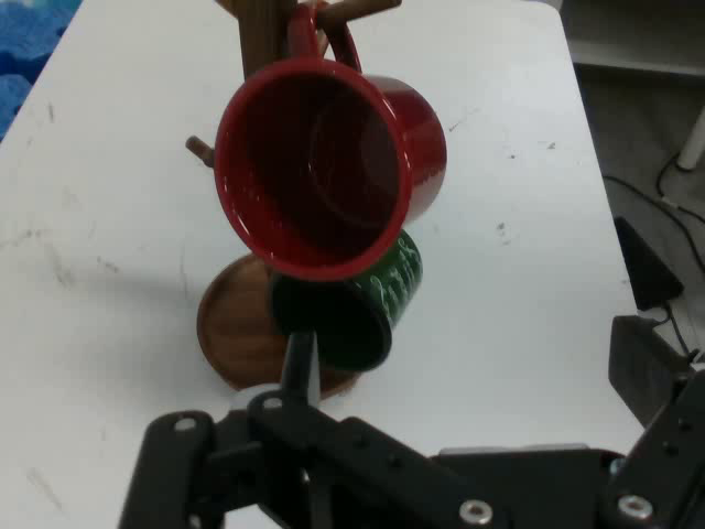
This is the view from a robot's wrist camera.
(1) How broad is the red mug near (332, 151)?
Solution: Around 9.5 cm across.
